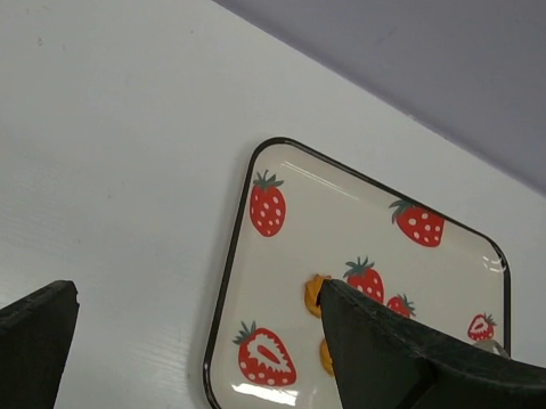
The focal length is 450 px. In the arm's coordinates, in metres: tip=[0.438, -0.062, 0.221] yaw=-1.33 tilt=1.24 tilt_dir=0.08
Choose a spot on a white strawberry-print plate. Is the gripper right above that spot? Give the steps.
White strawberry-print plate: at (315, 217)
Going straight down, the gripper lands at: (93, 342)
Gap right in the image ~ 0.199 m
Gap up in the image ~ 0.124 m
Image right, in the arm's axes = (cos(yaw), sin(yaw)) = (cos(-1.33), sin(-1.33)) = (0.238, -0.971)
Image up, in the arm's axes = (-sin(yaw), cos(yaw)) = (0.971, 0.238)
Move = gap right * image right + gap up * image up = 0.199 * (0.238, -0.971) + 0.124 * (0.971, 0.238) = (0.168, -0.164) m
Goal = tip + move = (0.438, -0.062) + (0.168, -0.164) = (0.606, -0.226) m
Length of the move = sqrt(0.168**2 + (-0.164)**2) = 0.235 m
Lined up (within 0.02 m)? 0.235 >= 0.02, so no
